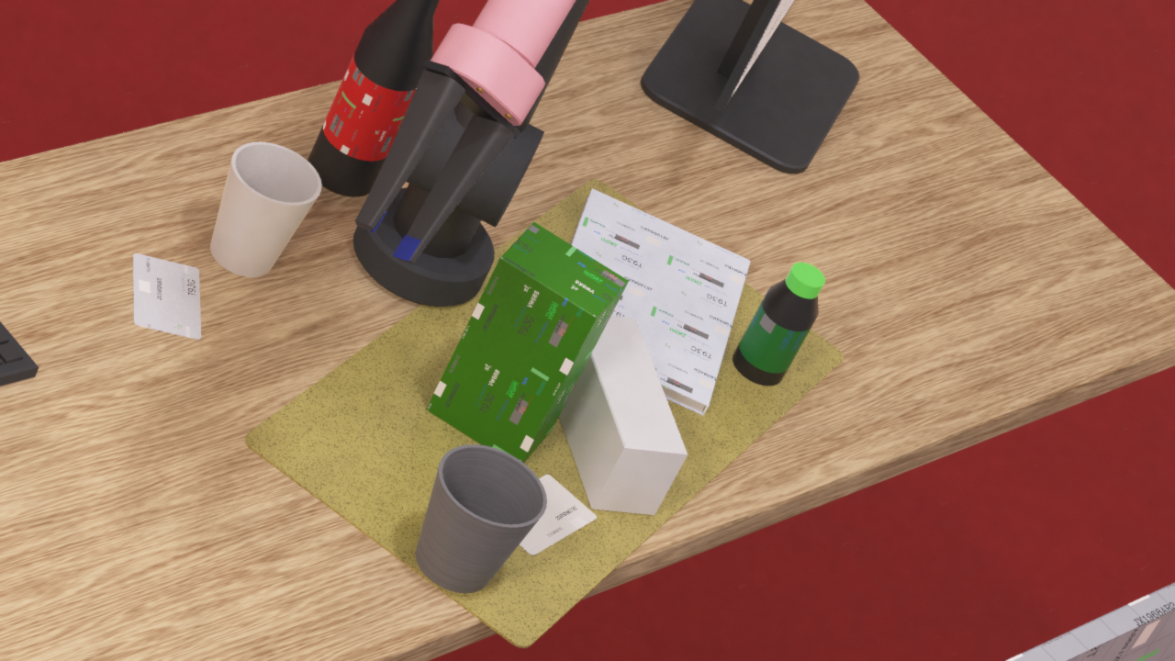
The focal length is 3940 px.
What distance is the bottle located at <779, 326> from the camera at? Measure in m. 3.23
What distance is the box located at <527, 343> from the camera at? Measure in m. 3.00
What distance is the spot at <500, 528> from the camera at? Measure in m. 2.87
What distance is the cup located at <262, 207> from the camera at? Measure in m. 3.06
What distance is the spot at <1009, 386> from the camera at? Measure in m. 3.41
What distance is the spot at <1156, 445> from the camera at? Measure in m. 4.68
What depth would a depth sensor at the camera report for the spot at <410, 17>? Measure in m. 3.15
Which of these two is further from the camera: the spot at <350, 133>, the spot at <488, 645>? spot at <488, 645>
